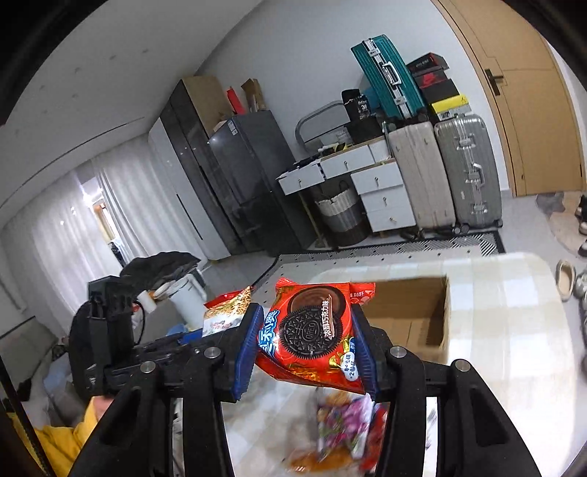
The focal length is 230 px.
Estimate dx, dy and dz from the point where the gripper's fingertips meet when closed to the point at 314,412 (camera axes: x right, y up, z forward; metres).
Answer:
(0.019, -0.248, 0.206)

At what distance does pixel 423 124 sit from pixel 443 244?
2.741 feet

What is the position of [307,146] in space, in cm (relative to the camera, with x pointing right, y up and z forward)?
(4.1, 113.7, 217.7)

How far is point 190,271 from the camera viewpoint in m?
1.828

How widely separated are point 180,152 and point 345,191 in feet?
8.231

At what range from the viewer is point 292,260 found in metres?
2.327

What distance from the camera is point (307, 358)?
94mm

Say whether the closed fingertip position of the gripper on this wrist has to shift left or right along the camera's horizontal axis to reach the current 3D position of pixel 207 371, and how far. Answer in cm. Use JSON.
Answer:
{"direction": "left", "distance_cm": 3.4}

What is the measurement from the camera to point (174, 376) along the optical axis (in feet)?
0.212

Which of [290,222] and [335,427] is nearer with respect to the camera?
[335,427]

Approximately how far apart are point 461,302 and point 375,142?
1.354m

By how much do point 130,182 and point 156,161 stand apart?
1.978 feet

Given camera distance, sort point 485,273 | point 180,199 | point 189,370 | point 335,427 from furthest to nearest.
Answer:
point 180,199, point 485,273, point 335,427, point 189,370

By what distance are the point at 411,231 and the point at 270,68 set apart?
222.5cm

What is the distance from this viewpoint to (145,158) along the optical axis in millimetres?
3005

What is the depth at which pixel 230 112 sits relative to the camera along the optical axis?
86.92 inches

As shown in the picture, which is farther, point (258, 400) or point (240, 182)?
point (240, 182)

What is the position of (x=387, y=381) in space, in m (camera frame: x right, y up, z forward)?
(0.029, -0.044, 0.065)

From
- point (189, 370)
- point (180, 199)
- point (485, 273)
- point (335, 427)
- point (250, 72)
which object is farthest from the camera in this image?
point (180, 199)

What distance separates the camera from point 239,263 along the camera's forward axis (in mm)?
3082

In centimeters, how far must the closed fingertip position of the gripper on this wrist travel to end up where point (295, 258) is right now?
219.7

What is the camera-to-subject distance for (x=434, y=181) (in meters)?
1.286

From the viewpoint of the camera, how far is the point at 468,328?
0.326 metres

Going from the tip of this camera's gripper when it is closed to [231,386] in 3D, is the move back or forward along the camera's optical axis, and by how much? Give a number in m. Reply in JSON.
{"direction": "back", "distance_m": 0.065}

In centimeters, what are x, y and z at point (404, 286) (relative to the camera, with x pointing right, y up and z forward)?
(19.4, -6.1, 39.9)

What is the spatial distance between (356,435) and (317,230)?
209.3cm

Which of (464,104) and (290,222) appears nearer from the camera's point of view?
(464,104)
